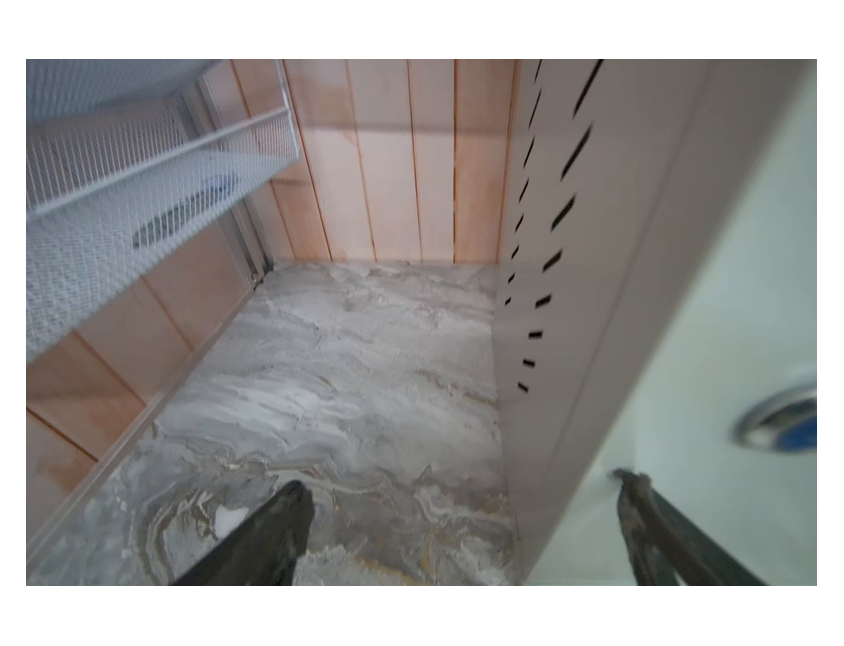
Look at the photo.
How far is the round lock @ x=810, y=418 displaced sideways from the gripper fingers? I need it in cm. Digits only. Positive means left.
-7.7
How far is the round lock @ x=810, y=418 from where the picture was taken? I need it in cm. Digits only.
6.9
